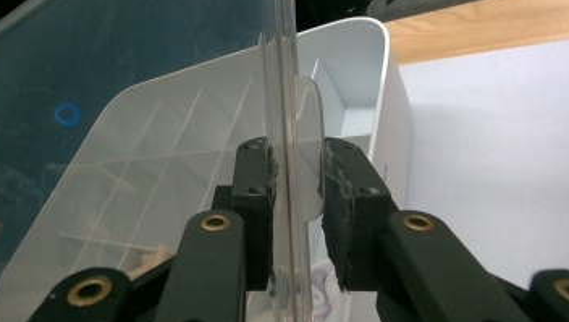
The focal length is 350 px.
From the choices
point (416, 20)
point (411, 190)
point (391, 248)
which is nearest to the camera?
point (391, 248)

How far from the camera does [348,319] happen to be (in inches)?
5.22

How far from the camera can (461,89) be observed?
249 mm

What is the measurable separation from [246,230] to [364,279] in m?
0.028

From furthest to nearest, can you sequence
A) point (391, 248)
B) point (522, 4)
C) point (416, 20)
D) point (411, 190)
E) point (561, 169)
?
point (416, 20)
point (522, 4)
point (411, 190)
point (561, 169)
point (391, 248)

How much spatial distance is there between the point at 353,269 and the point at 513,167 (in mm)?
170

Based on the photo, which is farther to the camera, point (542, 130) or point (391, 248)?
point (542, 130)

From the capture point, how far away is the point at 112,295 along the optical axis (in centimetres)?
5.5

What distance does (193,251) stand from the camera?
0.203 ft

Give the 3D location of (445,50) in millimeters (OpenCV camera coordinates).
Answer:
(136, -93, 299)

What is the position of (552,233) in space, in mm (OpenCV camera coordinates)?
(131, 36, 179)

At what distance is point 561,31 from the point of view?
0.254m

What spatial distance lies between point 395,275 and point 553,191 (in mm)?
167

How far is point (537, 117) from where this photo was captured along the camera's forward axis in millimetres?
212

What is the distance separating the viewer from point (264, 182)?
3.17 inches

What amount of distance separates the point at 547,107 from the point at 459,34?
11.7 centimetres

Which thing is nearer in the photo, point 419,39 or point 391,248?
point 391,248

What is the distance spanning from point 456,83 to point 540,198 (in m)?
0.100

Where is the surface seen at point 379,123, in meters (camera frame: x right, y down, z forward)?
(0.044, -0.018, 0.168)

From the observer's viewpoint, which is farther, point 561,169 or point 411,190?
point 411,190

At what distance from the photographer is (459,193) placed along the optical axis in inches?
8.33

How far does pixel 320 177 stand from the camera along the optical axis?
0.100 metres

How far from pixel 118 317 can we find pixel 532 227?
0.657 ft
